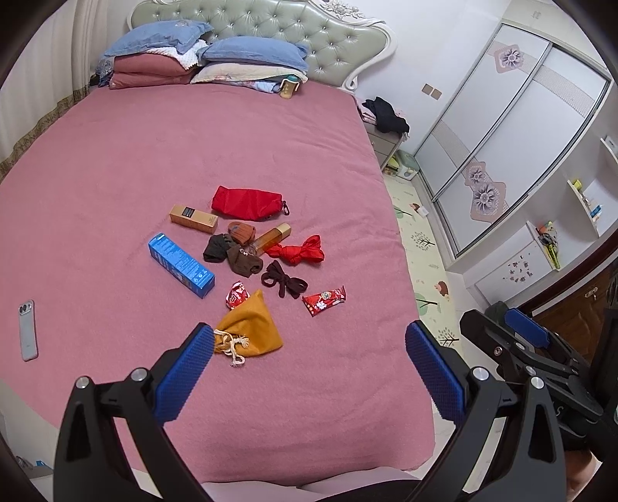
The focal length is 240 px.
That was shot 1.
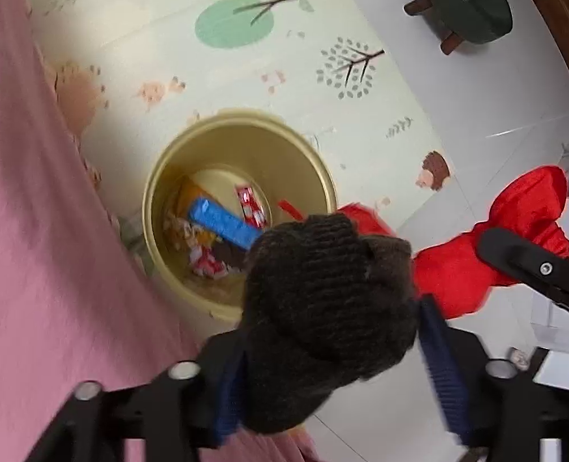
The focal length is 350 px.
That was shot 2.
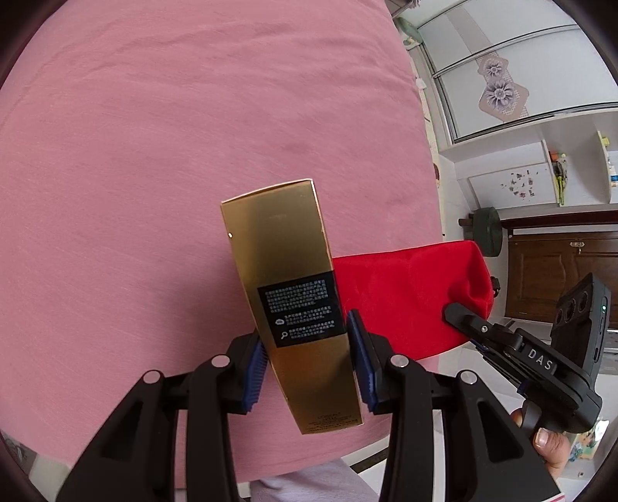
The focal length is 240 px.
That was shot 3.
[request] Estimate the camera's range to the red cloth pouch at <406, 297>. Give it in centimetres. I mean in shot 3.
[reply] 15.2 centimetres
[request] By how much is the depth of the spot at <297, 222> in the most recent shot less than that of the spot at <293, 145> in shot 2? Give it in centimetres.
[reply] 41.9 centimetres
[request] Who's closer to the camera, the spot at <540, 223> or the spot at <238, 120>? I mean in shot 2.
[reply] The spot at <540, 223>
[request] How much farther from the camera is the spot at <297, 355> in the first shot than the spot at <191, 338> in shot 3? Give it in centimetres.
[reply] 26.1 centimetres
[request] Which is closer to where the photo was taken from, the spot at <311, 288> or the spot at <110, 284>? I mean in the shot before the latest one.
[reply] The spot at <311, 288>
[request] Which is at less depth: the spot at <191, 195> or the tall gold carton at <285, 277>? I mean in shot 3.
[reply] The tall gold carton at <285, 277>
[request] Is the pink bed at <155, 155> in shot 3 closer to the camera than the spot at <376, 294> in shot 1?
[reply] Yes
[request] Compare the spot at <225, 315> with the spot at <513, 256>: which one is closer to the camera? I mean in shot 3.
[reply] The spot at <225, 315>
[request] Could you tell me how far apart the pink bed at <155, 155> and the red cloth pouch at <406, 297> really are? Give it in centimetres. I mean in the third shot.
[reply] 25.6 centimetres
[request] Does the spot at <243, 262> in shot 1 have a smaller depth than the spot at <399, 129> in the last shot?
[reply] No
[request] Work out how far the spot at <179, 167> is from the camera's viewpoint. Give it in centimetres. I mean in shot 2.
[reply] 58.1 centimetres
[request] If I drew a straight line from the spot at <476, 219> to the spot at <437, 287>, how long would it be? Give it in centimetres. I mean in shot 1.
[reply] 57.9 centimetres
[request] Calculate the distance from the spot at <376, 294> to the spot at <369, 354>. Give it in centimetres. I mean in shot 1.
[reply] 16.6 centimetres
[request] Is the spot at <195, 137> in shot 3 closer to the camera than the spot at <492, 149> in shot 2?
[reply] Yes
